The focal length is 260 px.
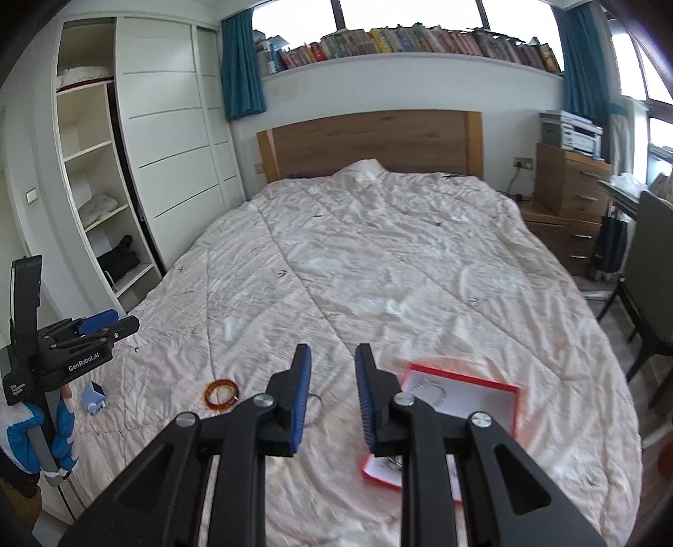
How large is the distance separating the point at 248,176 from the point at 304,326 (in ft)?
5.805

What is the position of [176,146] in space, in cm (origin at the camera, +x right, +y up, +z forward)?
(-94.1, 82.0, 117.9)

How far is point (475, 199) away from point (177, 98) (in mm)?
1804

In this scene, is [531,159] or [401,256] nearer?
[401,256]

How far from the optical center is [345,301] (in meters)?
0.628

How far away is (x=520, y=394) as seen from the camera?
0.309m

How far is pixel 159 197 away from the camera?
1.136 meters

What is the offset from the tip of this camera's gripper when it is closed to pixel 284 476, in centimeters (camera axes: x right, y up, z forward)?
(-7.4, -25.5, 17.6)

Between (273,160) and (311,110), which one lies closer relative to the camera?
(311,110)

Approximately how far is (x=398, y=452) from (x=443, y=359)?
416 mm

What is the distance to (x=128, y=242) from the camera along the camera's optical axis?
1121 millimetres

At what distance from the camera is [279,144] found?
166.0 centimetres

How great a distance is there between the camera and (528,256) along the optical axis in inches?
25.00

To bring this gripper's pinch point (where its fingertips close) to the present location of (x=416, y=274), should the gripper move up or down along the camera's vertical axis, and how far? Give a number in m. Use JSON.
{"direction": "up", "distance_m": 0.061}

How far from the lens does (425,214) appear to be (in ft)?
3.242

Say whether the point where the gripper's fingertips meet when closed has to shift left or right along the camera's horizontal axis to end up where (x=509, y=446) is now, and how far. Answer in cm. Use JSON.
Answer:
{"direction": "right", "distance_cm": 5.0}

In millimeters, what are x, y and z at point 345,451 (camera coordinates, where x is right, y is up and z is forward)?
(20, -254, 331)

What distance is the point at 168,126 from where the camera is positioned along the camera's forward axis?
1076 millimetres

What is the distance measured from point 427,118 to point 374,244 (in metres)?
1.124

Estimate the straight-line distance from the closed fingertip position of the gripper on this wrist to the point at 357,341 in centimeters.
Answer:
39.8

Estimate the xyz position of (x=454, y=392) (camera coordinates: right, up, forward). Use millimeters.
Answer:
(209, -188, 383)

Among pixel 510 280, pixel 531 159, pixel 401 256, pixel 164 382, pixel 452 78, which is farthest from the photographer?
pixel 531 159

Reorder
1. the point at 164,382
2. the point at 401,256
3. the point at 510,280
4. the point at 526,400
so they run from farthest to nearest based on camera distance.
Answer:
the point at 401,256 > the point at 510,280 > the point at 164,382 > the point at 526,400

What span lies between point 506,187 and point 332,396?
6.013 ft

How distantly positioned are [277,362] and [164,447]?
0.462m

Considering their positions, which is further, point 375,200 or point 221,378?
point 375,200

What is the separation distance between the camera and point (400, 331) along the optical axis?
1.700 ft
